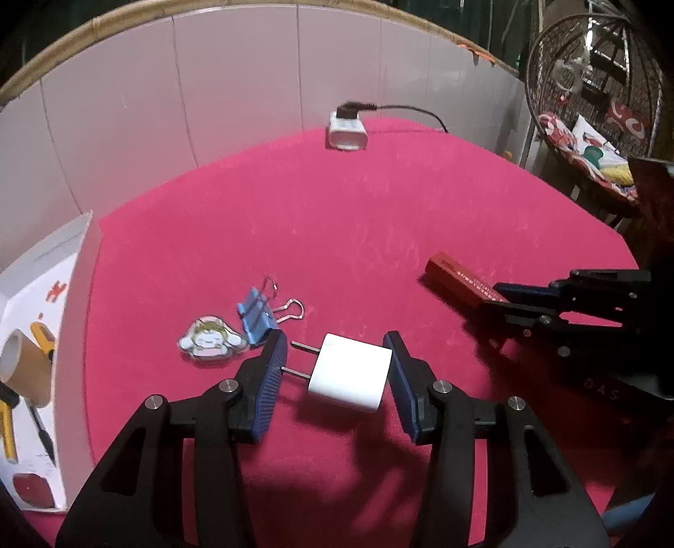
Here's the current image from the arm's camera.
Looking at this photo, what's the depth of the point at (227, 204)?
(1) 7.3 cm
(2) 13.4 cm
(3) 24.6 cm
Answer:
3
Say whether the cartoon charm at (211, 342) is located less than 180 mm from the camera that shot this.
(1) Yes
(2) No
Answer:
1
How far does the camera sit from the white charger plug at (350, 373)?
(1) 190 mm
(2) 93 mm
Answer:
2
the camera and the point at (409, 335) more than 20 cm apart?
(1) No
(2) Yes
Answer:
1
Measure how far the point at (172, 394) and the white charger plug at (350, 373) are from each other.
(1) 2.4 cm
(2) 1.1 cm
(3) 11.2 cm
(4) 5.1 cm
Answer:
3
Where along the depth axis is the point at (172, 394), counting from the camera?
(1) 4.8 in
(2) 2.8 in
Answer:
1
